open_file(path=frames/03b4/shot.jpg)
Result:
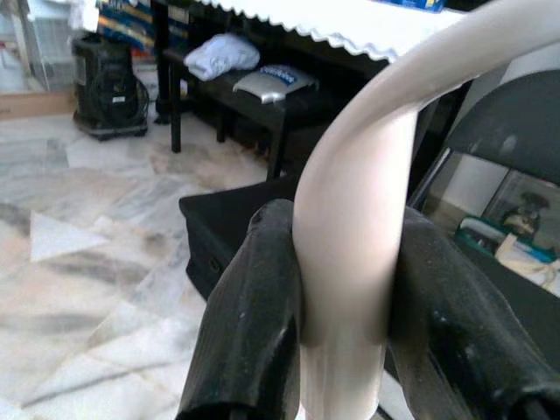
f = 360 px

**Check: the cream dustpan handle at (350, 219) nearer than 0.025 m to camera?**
nope

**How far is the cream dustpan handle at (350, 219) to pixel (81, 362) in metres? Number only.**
0.901

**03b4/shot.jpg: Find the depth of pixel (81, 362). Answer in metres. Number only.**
0.765

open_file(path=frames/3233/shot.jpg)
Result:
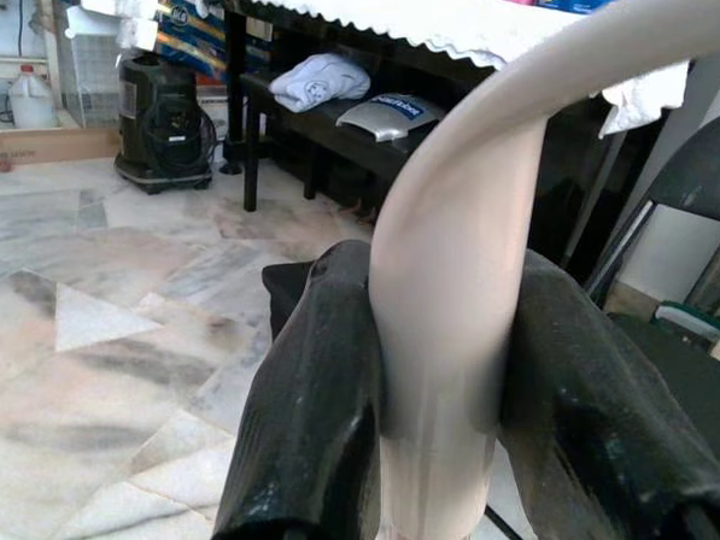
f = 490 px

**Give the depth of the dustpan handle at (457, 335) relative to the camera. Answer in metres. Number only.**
0.066

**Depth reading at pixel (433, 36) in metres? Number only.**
0.982

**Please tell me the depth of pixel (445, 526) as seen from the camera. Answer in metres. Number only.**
0.092

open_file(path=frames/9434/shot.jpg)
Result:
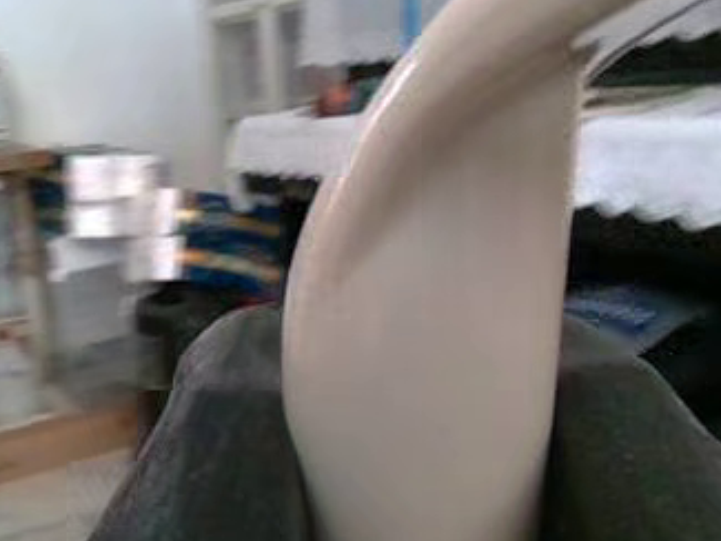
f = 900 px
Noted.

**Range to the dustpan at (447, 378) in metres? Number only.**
0.064

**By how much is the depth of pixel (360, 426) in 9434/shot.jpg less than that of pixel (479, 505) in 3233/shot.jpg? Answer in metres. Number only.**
0.029

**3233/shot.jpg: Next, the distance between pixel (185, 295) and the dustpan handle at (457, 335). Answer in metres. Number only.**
1.167

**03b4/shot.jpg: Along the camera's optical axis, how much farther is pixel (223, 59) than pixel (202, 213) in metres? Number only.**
0.281

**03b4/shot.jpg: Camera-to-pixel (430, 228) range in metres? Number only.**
0.071

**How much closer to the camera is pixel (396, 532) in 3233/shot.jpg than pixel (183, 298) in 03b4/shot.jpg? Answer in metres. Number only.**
0.833

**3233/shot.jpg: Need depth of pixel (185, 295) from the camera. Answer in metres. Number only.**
1.151

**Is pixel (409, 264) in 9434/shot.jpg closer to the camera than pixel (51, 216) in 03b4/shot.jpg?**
yep

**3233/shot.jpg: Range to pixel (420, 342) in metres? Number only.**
0.068

